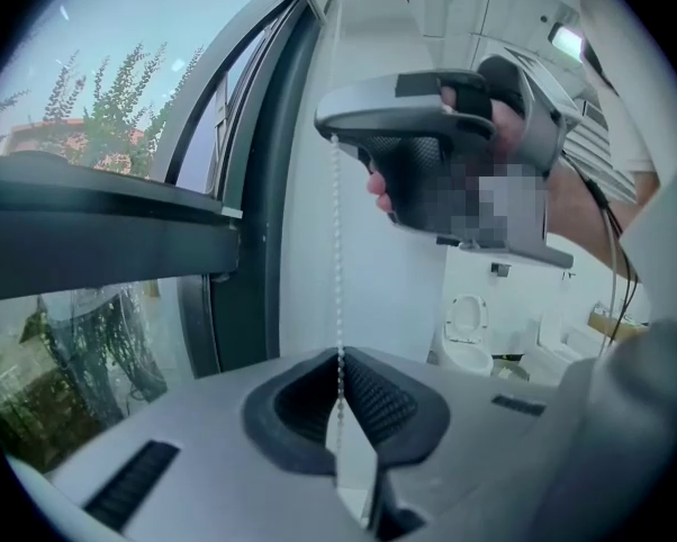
- From this vantage point, how far off is the white toilet seen at x=467, y=331? (in meters) Number only.
= 1.212
- What's the range from the camera to the surface at x=310, y=290? (in meters) Number only.
= 0.245
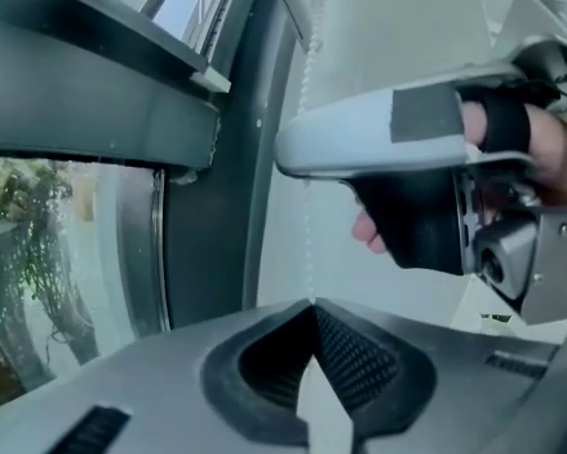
- From this vantage point, how far off is the surface at x=193, y=61? (in meters) Number only.
= 0.114
- What's the range from the camera to the surface at x=296, y=49? (in meters) Number only.
= 0.169
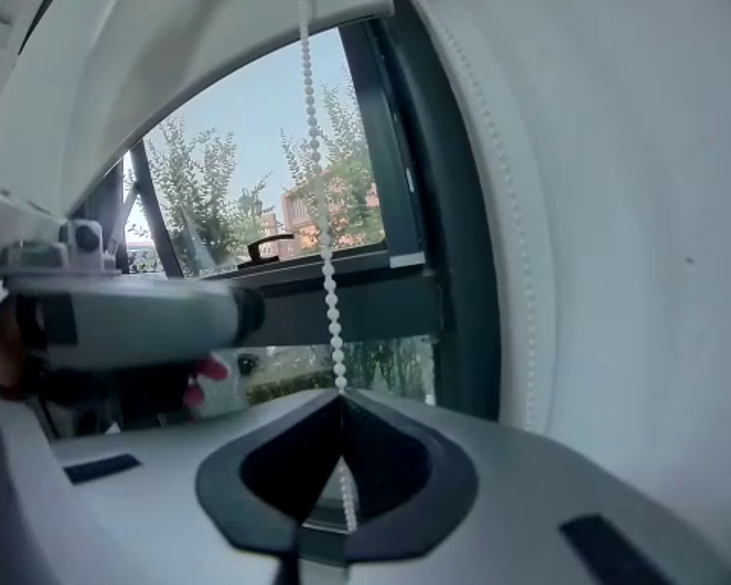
- From this vantage point, how far off is the surface at x=270, y=256? (in meters) Number only.
= 0.499
- What's the range from the camera to the surface at x=408, y=76? (in meters) Number only.
= 0.150
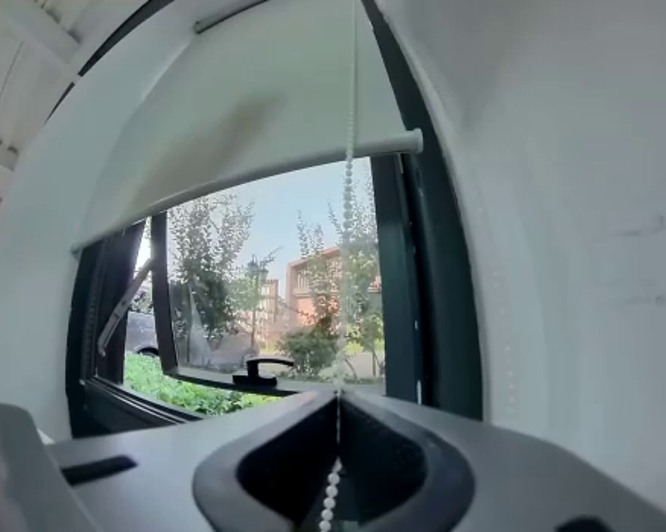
- From this vantage point, how far off is the surface at x=551, y=240? (in meters) Number only.
= 0.081
- What's the range from the camera to the surface at x=523, y=406? (in meters) Number only.
= 0.093
